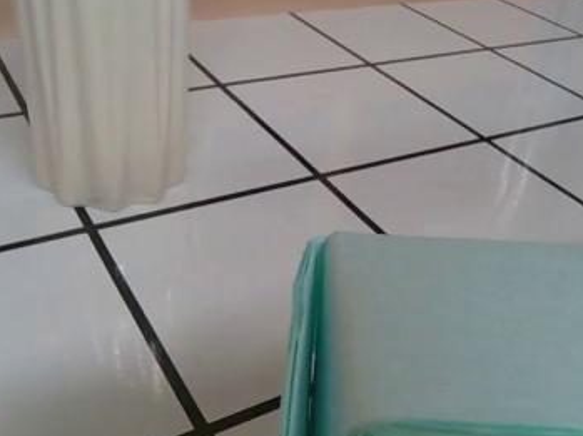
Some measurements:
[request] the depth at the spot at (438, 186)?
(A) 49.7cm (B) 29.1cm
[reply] (B)
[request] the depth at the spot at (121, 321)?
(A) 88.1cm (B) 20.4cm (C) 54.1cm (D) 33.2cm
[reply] (B)
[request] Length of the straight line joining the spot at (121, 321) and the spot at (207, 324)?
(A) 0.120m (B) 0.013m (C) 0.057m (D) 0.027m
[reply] (D)
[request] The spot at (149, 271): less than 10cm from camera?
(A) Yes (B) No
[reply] (B)
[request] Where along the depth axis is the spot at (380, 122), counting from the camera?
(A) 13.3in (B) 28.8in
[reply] (A)
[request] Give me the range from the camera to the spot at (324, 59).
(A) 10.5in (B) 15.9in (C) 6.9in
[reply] (B)
